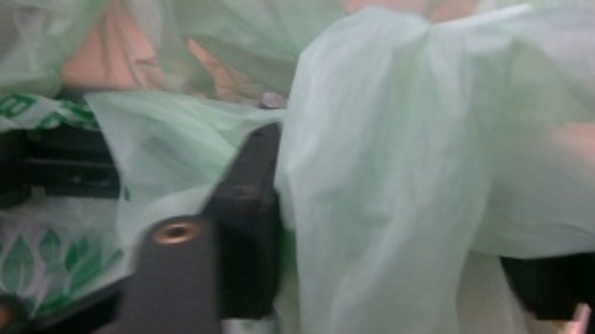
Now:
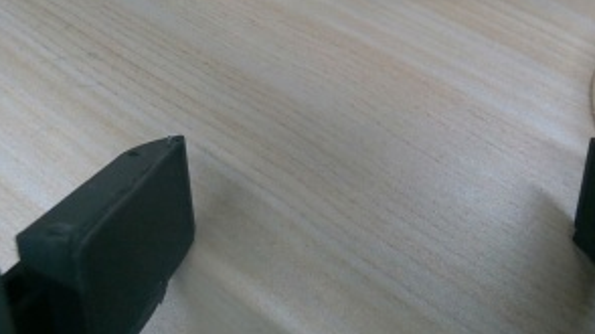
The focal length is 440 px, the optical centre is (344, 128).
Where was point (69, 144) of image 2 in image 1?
out of view
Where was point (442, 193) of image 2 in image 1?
out of view
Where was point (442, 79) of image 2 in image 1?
out of view
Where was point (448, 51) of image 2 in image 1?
out of view
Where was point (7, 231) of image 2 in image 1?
out of view
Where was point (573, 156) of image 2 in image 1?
out of view
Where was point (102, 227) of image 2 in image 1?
on the gripper
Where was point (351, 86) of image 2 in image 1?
out of view
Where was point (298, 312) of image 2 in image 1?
out of view
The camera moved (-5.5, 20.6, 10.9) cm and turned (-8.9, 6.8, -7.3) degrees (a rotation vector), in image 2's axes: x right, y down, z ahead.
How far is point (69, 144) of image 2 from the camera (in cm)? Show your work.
In image 1: out of view, so can't triangulate
Depth ≈ 10.9 cm
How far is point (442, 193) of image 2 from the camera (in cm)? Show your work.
In image 1: out of view, so can't triangulate
Depth ≈ 10.3 cm
